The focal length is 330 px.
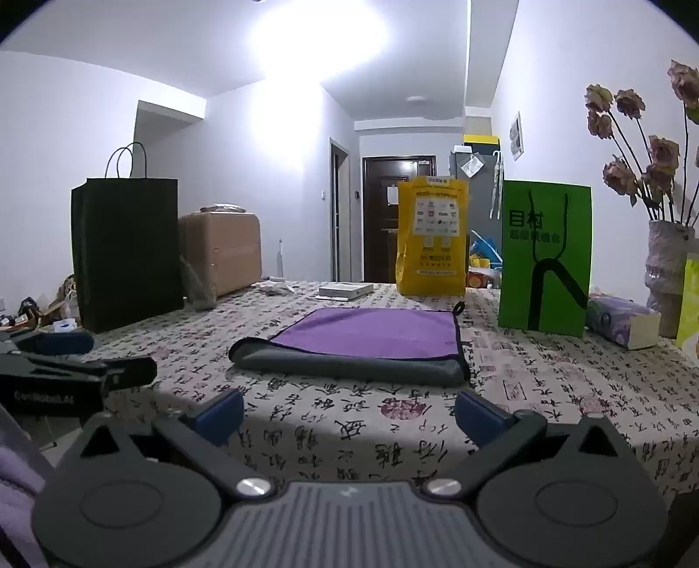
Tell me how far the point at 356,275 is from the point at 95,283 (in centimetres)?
451.5

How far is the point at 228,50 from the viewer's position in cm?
208.7

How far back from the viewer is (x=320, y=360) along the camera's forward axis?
375mm

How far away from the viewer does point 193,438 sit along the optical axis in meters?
0.070

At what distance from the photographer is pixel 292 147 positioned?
2.929 meters

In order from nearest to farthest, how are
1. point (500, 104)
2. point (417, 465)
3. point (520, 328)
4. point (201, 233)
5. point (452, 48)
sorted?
point (417, 465), point (520, 328), point (201, 233), point (452, 48), point (500, 104)

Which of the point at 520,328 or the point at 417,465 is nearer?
the point at 417,465

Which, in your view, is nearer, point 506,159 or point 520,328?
point 520,328

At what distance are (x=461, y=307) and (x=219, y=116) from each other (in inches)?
147.31

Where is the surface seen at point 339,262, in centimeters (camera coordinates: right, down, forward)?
(-16.8, -72.5, 438.0)

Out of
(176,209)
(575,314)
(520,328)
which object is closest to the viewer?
(575,314)

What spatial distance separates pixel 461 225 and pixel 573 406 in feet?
1.972

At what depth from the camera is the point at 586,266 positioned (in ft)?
1.472

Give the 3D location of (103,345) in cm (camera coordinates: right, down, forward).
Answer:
(-44.8, 5.4, 45.8)

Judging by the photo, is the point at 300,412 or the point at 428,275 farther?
the point at 428,275

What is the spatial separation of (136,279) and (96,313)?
0.121m

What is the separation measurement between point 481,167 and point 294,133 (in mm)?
1944

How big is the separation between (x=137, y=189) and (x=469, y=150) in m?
3.240

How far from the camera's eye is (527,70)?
56.69 inches

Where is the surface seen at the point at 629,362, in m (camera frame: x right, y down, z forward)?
(0.413, 0.070, 0.347)

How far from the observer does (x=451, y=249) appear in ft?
2.559

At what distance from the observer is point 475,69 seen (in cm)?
228.1

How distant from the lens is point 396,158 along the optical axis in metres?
4.621
